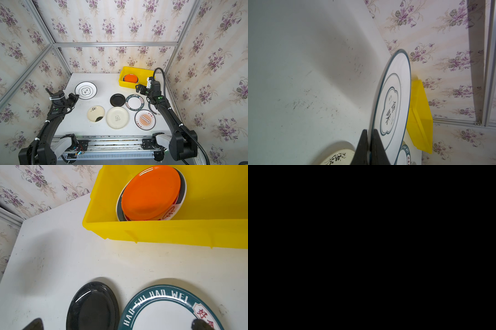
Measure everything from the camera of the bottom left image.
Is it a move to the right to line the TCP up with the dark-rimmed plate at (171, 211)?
yep

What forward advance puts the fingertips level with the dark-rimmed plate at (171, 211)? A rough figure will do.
26 centimeters

